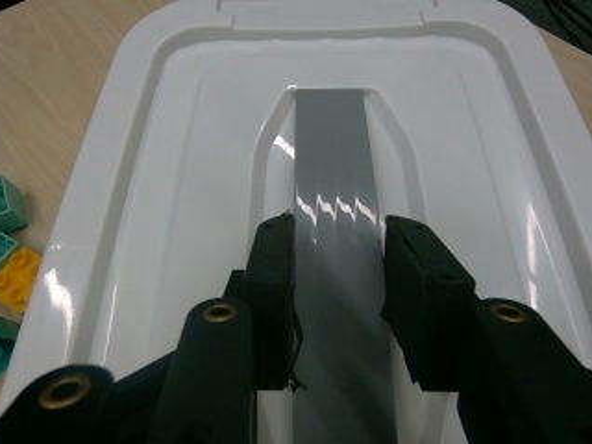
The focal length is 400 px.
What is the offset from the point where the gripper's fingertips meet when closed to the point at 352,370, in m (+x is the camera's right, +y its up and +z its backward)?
(0.001, -0.027, 0.023)

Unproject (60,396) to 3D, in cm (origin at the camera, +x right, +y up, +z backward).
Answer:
(-3.3, -2.5, -5.7)

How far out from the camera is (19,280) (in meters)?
0.238

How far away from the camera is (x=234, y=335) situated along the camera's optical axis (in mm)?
64

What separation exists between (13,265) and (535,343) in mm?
272

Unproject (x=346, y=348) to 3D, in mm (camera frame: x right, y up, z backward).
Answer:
(12, -29, -92)

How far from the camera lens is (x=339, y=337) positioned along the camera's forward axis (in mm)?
93

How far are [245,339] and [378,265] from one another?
0.051 m

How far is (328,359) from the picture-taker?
91 mm

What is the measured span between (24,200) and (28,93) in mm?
110

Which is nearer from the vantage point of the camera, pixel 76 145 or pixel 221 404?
pixel 221 404

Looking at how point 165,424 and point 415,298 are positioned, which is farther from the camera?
point 415,298

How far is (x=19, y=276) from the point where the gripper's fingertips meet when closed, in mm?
218

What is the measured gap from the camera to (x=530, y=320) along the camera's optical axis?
0.218ft

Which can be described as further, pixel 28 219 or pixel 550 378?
pixel 28 219

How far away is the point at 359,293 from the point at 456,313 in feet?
0.093

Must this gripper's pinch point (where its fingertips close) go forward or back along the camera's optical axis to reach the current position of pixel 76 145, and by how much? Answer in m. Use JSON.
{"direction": "forward", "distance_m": 0.197}

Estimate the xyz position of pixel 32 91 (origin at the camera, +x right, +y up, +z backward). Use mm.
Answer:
(-221, 109, -339)

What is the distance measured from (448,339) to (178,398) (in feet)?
0.163

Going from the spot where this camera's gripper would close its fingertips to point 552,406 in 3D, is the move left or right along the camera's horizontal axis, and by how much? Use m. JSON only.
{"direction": "right", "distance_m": 0.021}

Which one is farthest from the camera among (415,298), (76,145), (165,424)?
(76,145)

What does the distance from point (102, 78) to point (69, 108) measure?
0.039m

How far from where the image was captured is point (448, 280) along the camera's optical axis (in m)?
0.075

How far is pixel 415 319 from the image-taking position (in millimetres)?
80

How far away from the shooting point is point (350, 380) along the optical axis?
0.291ft

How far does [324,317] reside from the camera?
0.313 feet

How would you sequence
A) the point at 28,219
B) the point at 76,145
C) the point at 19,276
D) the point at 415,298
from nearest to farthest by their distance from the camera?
1. the point at 415,298
2. the point at 19,276
3. the point at 28,219
4. the point at 76,145
